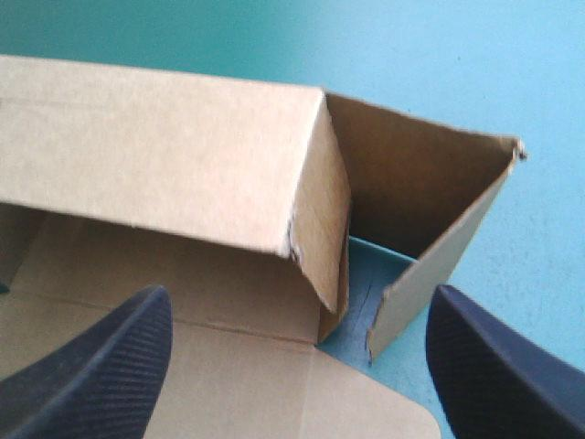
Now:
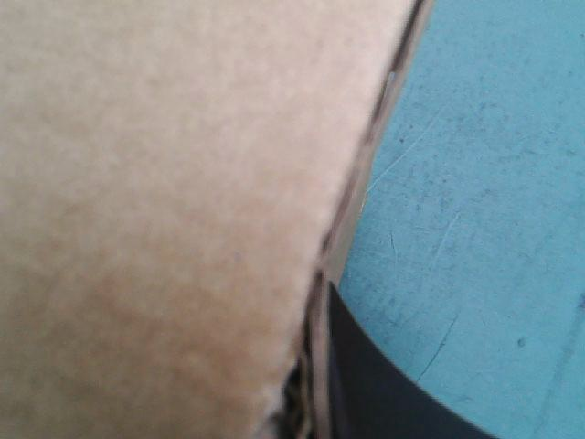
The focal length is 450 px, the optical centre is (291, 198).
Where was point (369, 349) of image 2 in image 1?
on the gripper
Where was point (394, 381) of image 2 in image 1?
on the gripper
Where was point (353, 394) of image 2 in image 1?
on the gripper
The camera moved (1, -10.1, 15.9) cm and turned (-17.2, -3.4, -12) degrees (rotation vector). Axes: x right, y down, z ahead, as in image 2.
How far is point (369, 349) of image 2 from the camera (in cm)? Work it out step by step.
Match in image 1: it moves with the camera, so can't triangulate
Estimated depth ≈ 8.8 cm
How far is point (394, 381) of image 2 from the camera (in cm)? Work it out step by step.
Match in image 1: it moves with the camera, so can't triangulate
Estimated depth ≈ 7.4 cm
